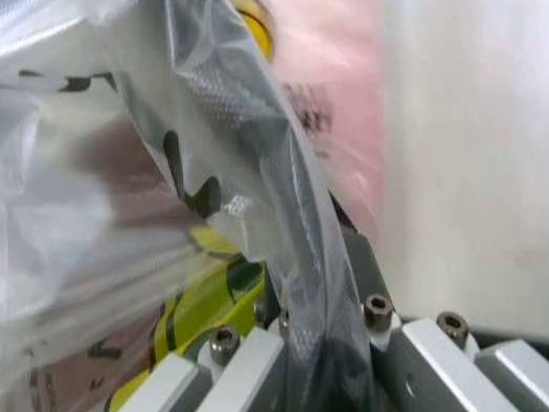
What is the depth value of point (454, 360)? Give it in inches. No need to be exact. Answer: 3 in, roughly.
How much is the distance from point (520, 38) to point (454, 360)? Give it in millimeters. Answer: Looks like 305 mm.
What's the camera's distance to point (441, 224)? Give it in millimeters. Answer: The depth is 394 mm.
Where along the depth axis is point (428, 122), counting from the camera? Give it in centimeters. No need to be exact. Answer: Around 35 cm.
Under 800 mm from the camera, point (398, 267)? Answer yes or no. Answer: yes
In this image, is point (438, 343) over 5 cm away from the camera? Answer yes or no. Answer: yes
